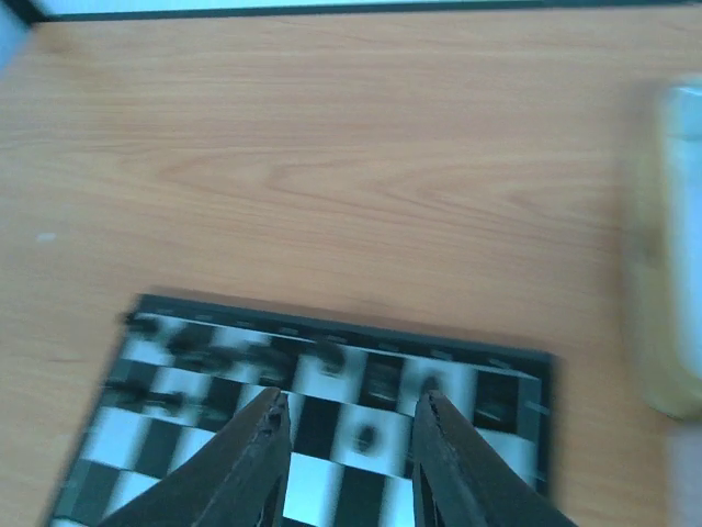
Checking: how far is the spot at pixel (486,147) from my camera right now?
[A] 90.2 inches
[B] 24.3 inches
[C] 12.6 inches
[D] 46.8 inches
C
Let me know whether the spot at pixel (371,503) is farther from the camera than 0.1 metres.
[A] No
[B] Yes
B
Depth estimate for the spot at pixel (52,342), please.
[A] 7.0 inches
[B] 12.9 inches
B
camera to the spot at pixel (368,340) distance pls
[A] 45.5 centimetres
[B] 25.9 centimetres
B
